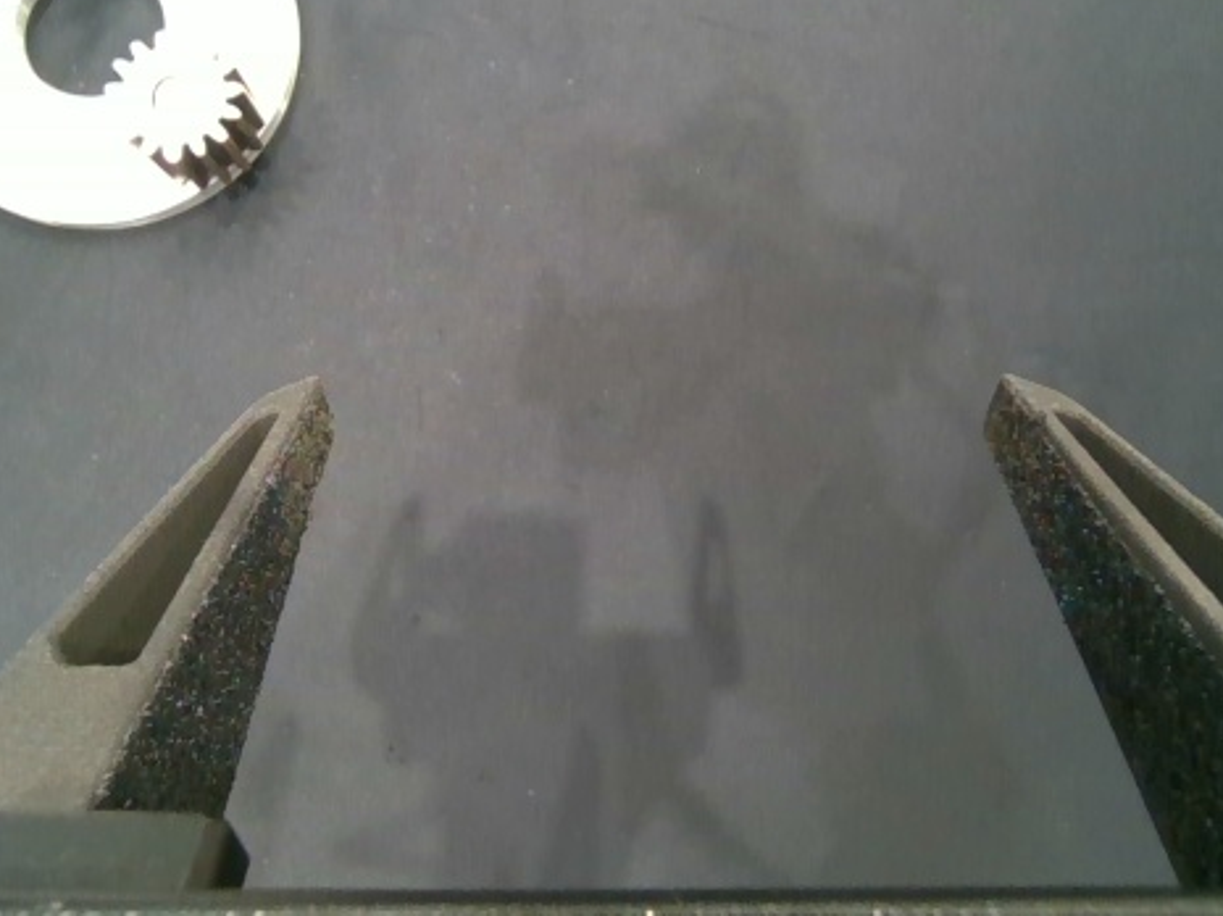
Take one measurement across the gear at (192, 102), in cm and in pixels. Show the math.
Actual size: about 3.9 cm
Opposite edges: (149, 153), (226, 63)
Apparent size = sqrt((226 - 149)^2 + (153 - 63)^2) = 118 px
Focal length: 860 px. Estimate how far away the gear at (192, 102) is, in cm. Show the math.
Distance = focal length * actual size / apparent size = 860 * 3.9 / 118 = 28.4 cm
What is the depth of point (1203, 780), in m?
0.081
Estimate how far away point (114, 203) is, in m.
0.291
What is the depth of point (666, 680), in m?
0.299
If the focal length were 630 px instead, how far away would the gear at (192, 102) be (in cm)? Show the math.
Distance = focal length * actual size / apparent size = 630 * 3.9 / 118 = 20.8 cm
